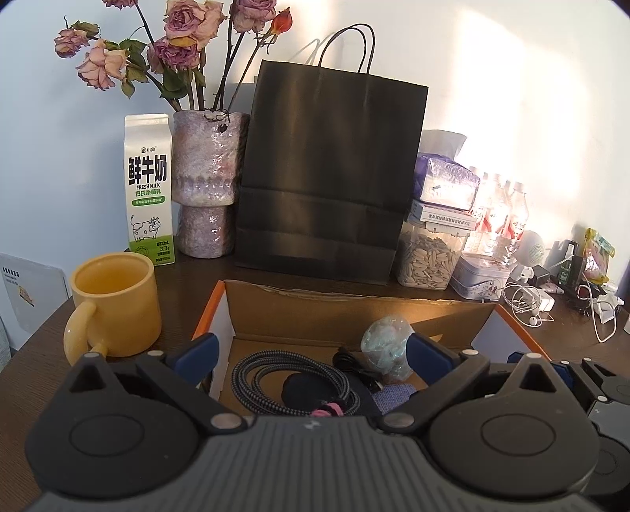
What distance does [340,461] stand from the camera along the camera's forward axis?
47 mm

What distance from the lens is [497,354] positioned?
0.953 feet

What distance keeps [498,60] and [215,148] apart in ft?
1.936

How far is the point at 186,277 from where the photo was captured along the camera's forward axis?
411mm

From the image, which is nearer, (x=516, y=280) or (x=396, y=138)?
(x=396, y=138)

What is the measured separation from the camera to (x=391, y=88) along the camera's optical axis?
14.33 inches

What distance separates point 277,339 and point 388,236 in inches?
9.58

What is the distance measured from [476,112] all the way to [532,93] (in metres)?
0.183

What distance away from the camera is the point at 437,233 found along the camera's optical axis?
0.444m

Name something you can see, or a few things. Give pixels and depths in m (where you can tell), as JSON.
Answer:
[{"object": "yellow mug", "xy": [118, 303], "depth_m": 0.221}, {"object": "milk carton", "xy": [149, 189], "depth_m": 0.367}, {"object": "black paper bag", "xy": [326, 177], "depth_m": 0.423}, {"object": "dark pouch", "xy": [311, 390], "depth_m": 0.211}, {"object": "thin black cable", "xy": [354, 366]}, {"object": "coiled braided cable", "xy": [267, 374]}]

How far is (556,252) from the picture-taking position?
0.591 metres

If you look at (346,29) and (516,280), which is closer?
(346,29)

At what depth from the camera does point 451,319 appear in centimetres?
31.8

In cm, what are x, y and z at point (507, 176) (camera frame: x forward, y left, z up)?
(51.6, -42.1, 18.7)

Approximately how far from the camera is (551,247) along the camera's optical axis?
1.923ft

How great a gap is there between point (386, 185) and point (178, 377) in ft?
1.322

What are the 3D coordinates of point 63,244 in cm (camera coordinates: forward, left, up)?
(57.5, 66.9, 5.1)

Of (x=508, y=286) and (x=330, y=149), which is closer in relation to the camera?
(x=330, y=149)
